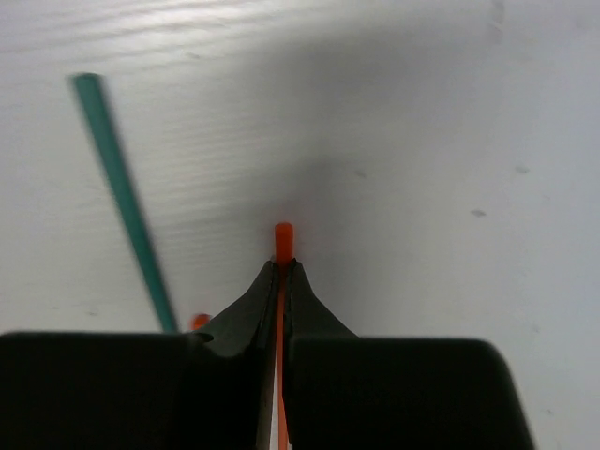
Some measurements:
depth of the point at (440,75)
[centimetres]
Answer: 12.3 cm
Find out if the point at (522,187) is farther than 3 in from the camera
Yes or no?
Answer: Yes
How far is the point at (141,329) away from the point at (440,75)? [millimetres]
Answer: 156 mm
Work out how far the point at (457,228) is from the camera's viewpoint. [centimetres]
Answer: 14.9 cm
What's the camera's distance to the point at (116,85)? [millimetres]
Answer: 117 mm
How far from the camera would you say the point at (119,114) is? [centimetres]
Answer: 12.1 cm
